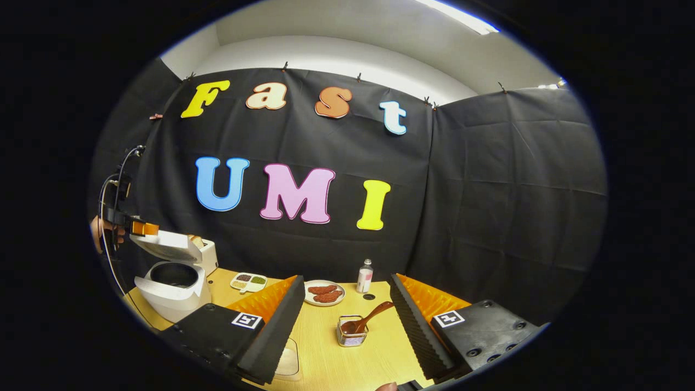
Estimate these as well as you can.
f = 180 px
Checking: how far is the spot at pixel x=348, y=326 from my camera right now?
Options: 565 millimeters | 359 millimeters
359 millimeters
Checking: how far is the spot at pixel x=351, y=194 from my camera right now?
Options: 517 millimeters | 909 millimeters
909 millimeters
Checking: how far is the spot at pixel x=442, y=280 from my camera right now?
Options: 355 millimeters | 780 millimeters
780 millimeters
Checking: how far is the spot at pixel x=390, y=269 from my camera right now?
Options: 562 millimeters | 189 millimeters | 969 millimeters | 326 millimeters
969 millimeters
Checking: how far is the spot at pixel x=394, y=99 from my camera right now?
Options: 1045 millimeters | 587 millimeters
1045 millimeters
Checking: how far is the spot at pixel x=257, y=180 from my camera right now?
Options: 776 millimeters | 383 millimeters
776 millimeters
